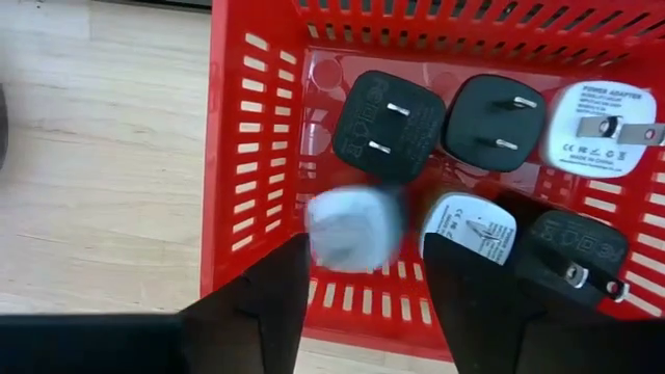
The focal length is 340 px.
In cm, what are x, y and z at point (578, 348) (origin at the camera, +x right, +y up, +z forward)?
(3.4, -2.2, 4.7)

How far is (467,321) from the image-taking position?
0.255 ft

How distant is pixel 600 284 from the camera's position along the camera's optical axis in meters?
0.105

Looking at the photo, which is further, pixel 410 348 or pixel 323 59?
pixel 323 59

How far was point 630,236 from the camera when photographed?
11.8cm

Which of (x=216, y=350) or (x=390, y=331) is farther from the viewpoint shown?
(x=390, y=331)

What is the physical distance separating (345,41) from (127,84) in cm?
10.7

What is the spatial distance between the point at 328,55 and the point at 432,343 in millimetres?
120

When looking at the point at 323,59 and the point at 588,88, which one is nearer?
the point at 588,88

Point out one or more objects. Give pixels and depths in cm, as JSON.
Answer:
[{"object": "pale blurred adapter", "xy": [355, 229], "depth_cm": 10.8}]

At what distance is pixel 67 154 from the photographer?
6.74 inches

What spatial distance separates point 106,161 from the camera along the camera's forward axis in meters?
0.170

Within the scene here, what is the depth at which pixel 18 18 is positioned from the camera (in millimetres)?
161

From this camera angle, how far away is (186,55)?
6.11 inches

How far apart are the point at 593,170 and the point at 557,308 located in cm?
6.7

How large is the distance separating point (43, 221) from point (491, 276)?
0.719ft

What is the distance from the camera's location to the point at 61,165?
0.173 m

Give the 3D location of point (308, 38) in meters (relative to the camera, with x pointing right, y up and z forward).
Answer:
(-0.011, 0.064, 0.142)
